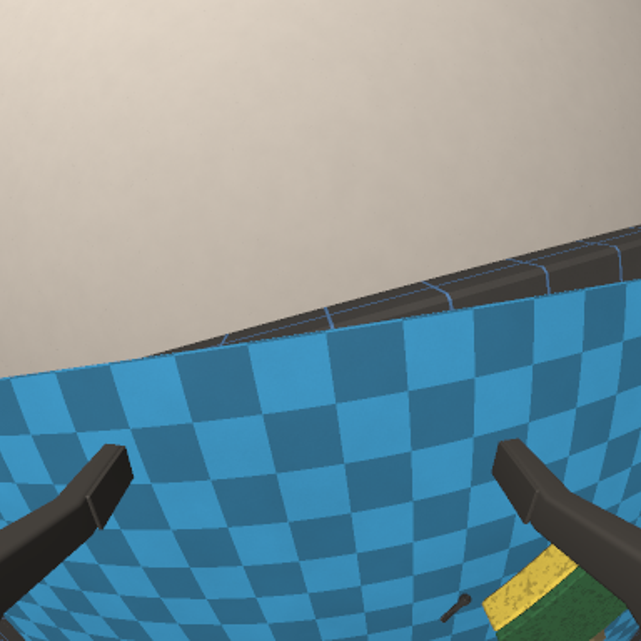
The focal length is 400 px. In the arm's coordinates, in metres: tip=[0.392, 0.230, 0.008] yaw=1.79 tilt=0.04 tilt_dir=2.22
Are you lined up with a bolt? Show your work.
Bolt: at (459, 601)
Spot straight below the gripper: (309, 425)
Error right in the image ≈ 0.071 m
Error up in the image ≈ -0.107 m
Image right, in the arm's axes = (cos(yaw), sin(yaw)) = (cos(1.79), sin(1.79)) = (-0.217, 0.976)
Image up, in the arm's axes = (-sin(yaw), cos(yaw)) = (-0.976, -0.217)
Move = error right × image right + error up × image up = 0.071 × (-0.217, 0.976) + (-0.107) × (-0.976, -0.217) = (0.089, 0.093) m
New position = tip + move = (0.392, 0.230) + (0.089, 0.093) = (0.481, 0.323) m
Distance to move = √(0.089² + 0.093²) = 0.129 m
Lined up (within 0.02 m)? 0.129 ≥ 0.02, so no
